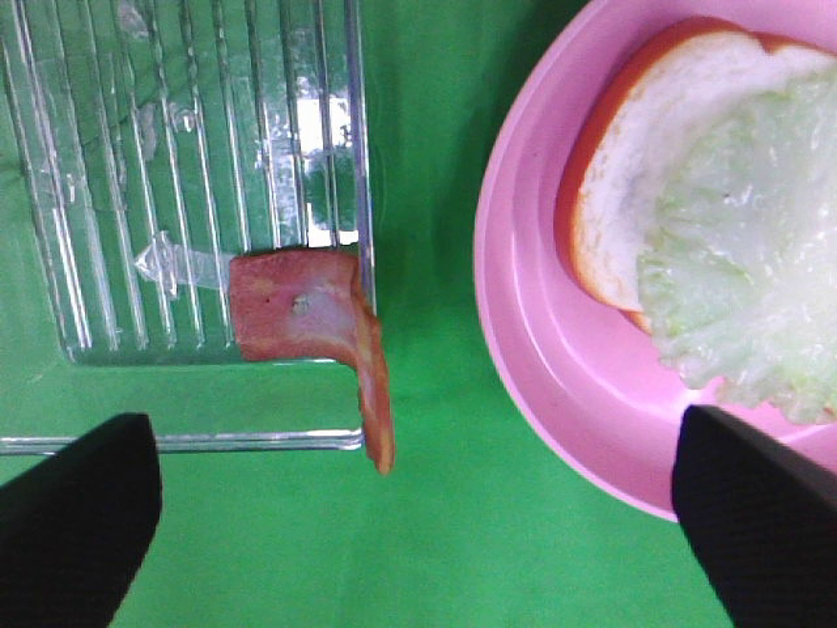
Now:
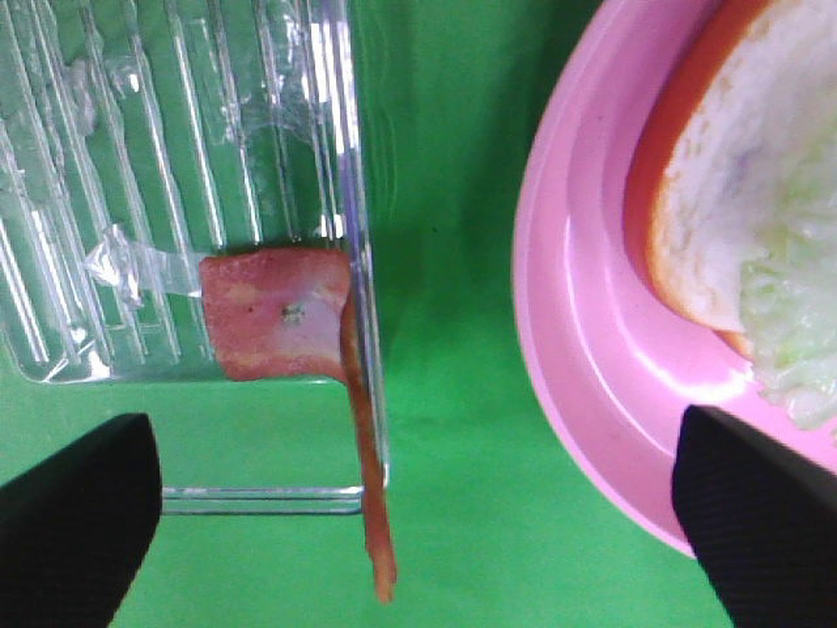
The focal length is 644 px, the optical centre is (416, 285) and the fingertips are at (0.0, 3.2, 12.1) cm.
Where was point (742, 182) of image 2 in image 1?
[633, 197]
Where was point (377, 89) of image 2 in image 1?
[373, 131]
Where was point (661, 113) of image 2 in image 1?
[578, 150]
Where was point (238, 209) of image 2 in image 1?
[262, 220]
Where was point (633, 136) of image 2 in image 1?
[560, 167]
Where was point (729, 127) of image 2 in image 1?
[621, 159]
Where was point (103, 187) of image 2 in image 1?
[156, 202]
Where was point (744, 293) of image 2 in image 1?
[640, 280]
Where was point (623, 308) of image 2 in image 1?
[556, 299]
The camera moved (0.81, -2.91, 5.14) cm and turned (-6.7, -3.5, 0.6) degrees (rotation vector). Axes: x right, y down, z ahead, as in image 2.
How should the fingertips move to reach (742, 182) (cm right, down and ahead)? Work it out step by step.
Same point in image 1: (633, 197)
Lens distortion: small
With the camera's turn undone = (633, 197) rotated by (6.7, 3.5, -0.6) degrees = (682, 113)
Disparity in y = 113 - 182 = -69 px
Pixels from centre = 113 - 285 = -172 px
Depth = (focal length * move down - pixels from centre * move ahead) / disparity = (644 * (-2.91) - (-172) * 5.14) / (-69) = (-1874.04 - (-884.08)) / (-69) = -989.96 / (-69) = 14.3 cm
Right of the camera = (x - centre x) * depth / focal length = (742 - 416) * 14.3 / 644 = 7.2 cm
Down from the camera = (y - centre y) * depth / focal length = (182 - 285) * 14.3 / 644 = -2.3 cm
Offset = (right, down, depth) - fingertips = (7.2, -2.3, 14.3) - (0.0, 3.2, 12.1) = (7.2, -5.5, 2.2) cm
Between the fingers? no
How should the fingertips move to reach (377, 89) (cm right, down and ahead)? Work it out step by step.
Same point in image 1: (373, 131)
Lens distortion: small
With the camera's turn undone = (373, 131) rotated by (6.7, 3.5, -0.6) degrees = (410, 49)
Disparity in y = 49 - 89 = -40 px
Pixels from centre = 49 - 285 = -236 px
Depth = (focal length * move down - pixels from centre * move ahead) / disparity = (644 * (-2.91) - (-236) * 5.14) / (-40) = (-1874.04 - (-1213.04)) / (-40) = -661 / (-40) = 16.5 cm
Right of the camera = (x - centre x) * depth / focal length = (377 - 416) * 16.5 / 644 = -1.0 cm
Down from the camera = (y - centre y) * depth / focal length = (89 - 285) * 16.5 / 644 = -5.0 cm
Offset = (right, down, depth) - fingertips = (-1.0, -5.0, 16.5) - (0.0, 3.2, 12.1) = (-1.0, -8.2, 4.4) cm
Between the fingers? no
